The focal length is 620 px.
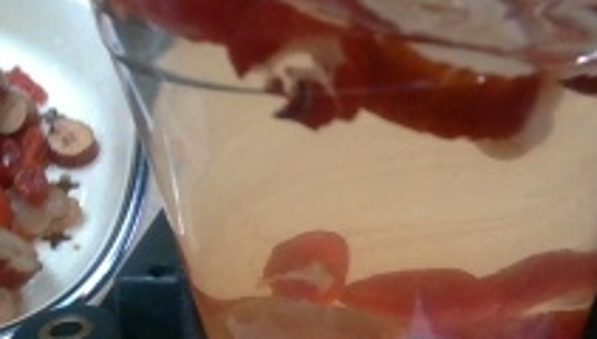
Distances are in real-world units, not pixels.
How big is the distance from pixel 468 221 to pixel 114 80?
0.484ft

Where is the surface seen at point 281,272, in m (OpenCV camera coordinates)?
(-0.002, 0.011, 0.067)

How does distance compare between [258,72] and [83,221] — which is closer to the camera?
[258,72]

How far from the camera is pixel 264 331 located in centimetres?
7.3

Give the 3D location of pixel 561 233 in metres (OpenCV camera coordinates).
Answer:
(0.029, 0.007, 0.066)

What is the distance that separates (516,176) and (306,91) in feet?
0.073

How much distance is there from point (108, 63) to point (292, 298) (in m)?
0.140

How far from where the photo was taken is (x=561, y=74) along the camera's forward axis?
0.179 feet

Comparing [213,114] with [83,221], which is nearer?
[213,114]

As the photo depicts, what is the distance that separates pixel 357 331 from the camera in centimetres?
6.9

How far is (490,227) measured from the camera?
0.206ft

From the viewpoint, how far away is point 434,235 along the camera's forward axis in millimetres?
63

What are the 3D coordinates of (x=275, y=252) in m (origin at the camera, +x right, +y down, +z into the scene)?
(-0.002, 0.009, 0.066)

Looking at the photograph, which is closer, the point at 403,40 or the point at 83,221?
the point at 403,40

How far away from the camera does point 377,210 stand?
6.1 cm

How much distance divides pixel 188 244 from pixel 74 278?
8.4 cm

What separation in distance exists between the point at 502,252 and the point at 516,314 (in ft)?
0.033

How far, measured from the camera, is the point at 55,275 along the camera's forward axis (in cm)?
14.7

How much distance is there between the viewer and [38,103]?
0.189m

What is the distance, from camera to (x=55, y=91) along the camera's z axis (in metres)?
0.194
